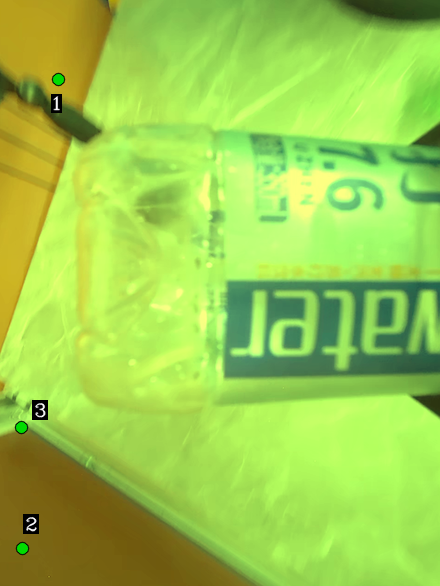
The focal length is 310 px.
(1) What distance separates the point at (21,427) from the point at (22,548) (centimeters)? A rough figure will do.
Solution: around 19 centimetres
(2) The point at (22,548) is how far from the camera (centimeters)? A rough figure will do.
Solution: around 31 centimetres
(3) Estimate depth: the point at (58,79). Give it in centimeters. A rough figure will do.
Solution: around 39 centimetres
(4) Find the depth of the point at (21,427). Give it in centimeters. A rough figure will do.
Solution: around 48 centimetres
